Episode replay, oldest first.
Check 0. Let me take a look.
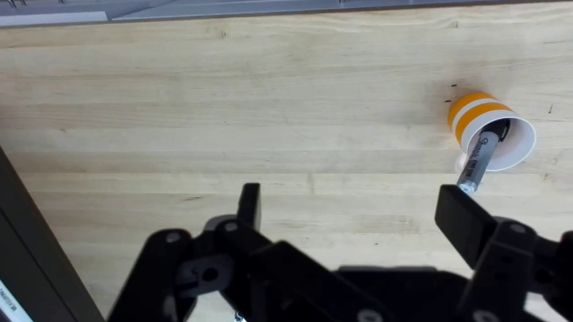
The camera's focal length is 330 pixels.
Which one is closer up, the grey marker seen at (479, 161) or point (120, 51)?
grey marker seen at (479, 161)

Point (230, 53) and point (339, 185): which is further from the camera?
point (339, 185)

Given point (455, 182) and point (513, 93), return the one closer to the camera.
point (513, 93)

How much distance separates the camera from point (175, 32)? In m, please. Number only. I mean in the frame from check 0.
0.425

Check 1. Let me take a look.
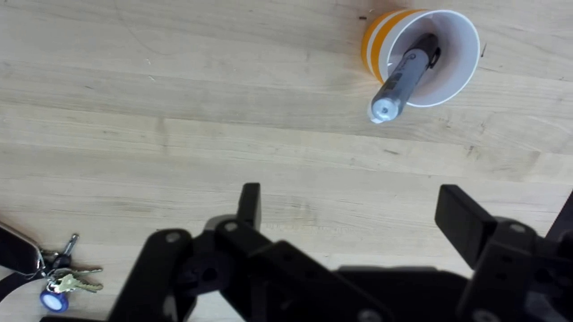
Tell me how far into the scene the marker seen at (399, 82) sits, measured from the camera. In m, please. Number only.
0.224

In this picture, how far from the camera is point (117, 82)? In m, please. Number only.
0.316

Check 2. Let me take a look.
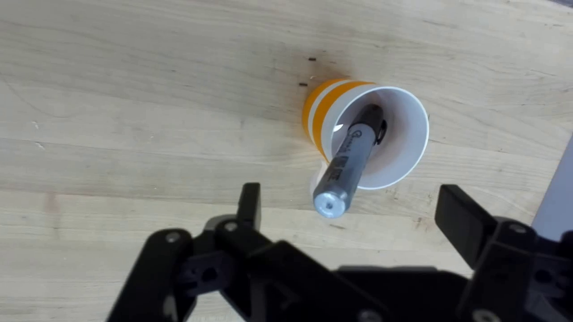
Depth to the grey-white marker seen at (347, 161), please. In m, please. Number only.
0.193

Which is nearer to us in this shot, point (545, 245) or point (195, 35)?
point (545, 245)

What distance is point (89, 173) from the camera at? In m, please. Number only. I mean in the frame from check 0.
0.563

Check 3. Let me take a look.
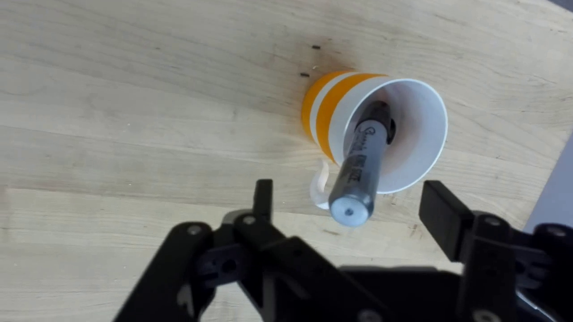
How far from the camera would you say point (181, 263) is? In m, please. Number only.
0.094

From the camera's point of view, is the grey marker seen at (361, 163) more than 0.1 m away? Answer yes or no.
Yes.

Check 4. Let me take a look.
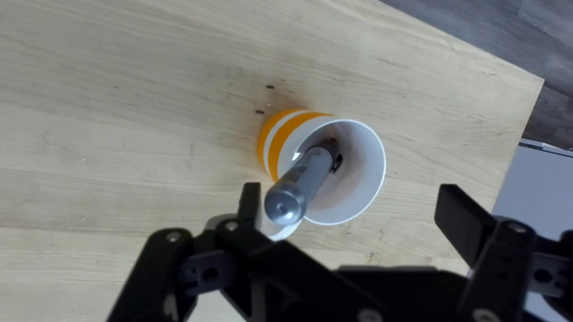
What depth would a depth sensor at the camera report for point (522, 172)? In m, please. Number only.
1.478

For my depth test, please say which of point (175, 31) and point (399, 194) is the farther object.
point (399, 194)

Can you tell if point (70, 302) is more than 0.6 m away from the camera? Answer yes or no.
No.

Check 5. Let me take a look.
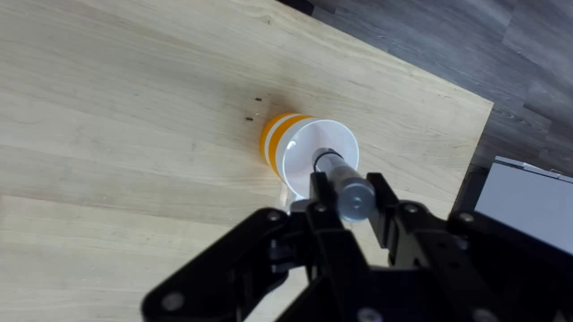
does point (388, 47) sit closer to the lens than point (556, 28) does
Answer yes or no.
Yes.

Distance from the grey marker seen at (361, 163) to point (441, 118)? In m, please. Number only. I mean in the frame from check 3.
0.075

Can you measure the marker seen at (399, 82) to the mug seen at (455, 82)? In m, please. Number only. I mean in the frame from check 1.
0.076

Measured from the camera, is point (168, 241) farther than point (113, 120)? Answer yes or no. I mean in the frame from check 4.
No.

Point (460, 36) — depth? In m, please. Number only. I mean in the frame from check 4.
1.404

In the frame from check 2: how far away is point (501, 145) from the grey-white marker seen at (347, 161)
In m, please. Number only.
0.250

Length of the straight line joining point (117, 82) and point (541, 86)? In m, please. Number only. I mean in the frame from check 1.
0.440

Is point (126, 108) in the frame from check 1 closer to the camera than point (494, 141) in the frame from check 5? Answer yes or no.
Yes.

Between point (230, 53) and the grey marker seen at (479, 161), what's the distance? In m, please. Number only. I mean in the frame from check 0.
0.330

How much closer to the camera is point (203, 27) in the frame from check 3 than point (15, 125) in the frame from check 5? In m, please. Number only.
0.045

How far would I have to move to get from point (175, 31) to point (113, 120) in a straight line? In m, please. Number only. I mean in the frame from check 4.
0.076

